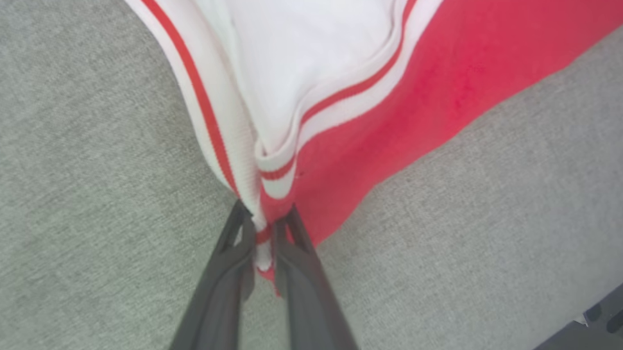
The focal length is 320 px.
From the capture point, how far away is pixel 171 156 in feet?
0.376

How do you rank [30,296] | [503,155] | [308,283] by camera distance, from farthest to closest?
1. [503,155]
2. [30,296]
3. [308,283]

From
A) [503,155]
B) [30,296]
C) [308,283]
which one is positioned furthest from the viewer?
[503,155]

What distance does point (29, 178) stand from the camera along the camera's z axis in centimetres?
10.5

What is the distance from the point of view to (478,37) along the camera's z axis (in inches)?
5.29

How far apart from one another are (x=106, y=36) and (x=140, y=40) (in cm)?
1.2

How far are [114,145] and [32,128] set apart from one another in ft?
0.101

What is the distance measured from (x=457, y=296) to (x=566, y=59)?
0.117m

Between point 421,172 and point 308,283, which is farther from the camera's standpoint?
point 421,172

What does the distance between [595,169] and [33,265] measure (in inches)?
9.97

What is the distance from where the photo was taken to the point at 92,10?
0.350ft

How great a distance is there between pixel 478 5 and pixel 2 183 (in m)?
0.198

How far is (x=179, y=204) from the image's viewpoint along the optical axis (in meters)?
0.116

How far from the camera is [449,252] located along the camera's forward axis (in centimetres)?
14.8

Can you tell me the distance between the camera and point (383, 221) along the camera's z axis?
0.138m

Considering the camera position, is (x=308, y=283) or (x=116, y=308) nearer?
(x=308, y=283)

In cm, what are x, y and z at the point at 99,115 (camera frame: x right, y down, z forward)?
(-7.9, -2.3, 10.9)

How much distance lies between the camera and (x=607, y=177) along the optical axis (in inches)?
6.49

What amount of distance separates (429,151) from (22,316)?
178 millimetres

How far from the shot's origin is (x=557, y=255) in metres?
0.163

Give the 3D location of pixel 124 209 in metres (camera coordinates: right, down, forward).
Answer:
(-0.071, 0.013, 0.112)

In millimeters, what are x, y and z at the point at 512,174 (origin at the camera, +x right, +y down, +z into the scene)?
(90, 0, 150)

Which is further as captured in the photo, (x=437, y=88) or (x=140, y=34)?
(x=437, y=88)
